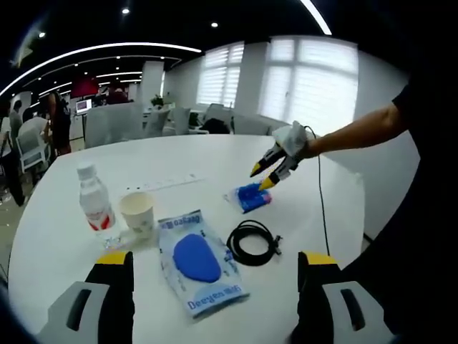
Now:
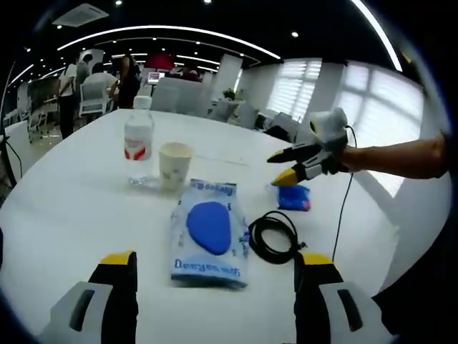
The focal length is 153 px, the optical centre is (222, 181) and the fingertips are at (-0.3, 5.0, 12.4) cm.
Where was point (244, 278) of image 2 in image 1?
[244, 290]
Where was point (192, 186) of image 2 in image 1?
[163, 227]
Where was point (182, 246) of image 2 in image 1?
[185, 289]
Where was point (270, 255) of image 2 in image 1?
[255, 260]
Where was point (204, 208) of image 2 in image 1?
[183, 245]
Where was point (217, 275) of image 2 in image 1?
[225, 299]
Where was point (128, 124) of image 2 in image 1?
[81, 194]
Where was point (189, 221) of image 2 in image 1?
[177, 263]
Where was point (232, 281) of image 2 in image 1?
[237, 297]
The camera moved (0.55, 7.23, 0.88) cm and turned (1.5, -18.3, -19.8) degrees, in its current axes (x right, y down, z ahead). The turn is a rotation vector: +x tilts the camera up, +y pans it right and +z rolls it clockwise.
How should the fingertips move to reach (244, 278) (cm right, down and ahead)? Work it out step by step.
In image 1: (244, 290)
Lens distortion: too large to triangulate
Estimated depth: about 19.7 cm
Right of the camera: about 3.3 cm
Down from the camera: about 14.9 cm
From the fingertips = (right, down, depth) - fingertips = (3.3, 14.9, 19.7) - (-0.3, 5.0, 12.4) = (3.6, 9.9, 7.3) cm
Would closing now pinch that exact spot? no
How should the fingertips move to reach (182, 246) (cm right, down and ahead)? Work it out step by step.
In image 1: (185, 289)
Lens distortion: too large to triangulate
Estimated depth: about 23.1 cm
Right of the camera: about -6.7 cm
Down from the camera: about 10.9 cm
From the fingertips = (right, down, depth) - fingertips = (-6.7, 10.9, 23.1) - (-0.3, 5.0, 12.4) = (-6.4, 5.9, 10.7) cm
Would closing now pinch that exact spot? no
